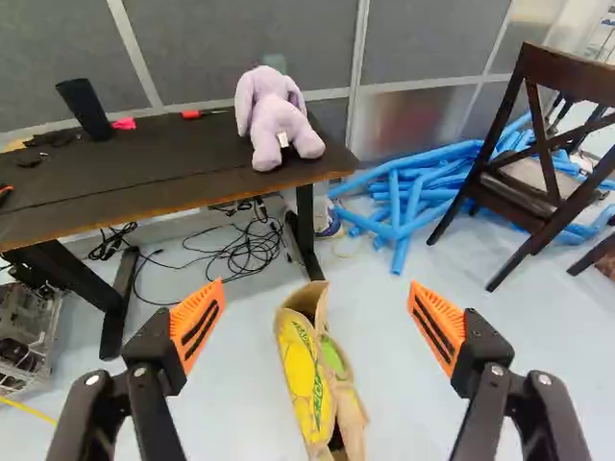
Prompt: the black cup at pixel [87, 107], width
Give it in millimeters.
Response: 82 mm

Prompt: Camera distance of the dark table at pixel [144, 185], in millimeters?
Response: 571 mm

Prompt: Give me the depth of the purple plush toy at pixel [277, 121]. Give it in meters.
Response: 0.567 m

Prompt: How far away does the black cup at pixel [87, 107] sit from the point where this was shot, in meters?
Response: 0.661 m

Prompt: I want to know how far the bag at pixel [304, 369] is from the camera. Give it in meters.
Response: 0.723 m

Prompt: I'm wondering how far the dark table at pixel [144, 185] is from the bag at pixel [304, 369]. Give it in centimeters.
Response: 68.8 cm

